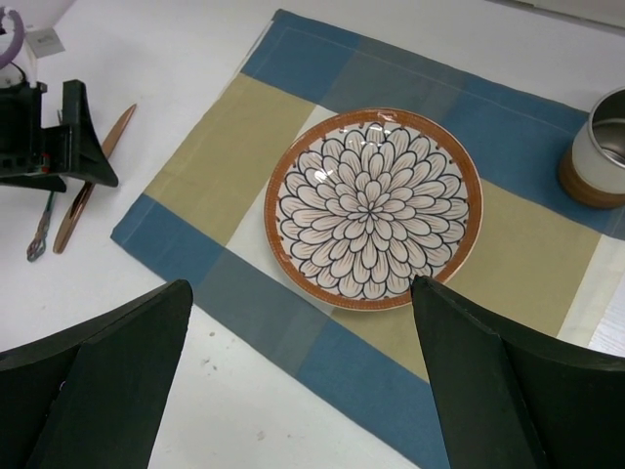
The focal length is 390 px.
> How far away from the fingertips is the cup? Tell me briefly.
Approximately 282 mm.
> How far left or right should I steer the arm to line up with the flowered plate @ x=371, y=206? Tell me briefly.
My estimate is 64 mm right.
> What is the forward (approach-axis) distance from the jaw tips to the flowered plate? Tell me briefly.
I'd say 192 mm.
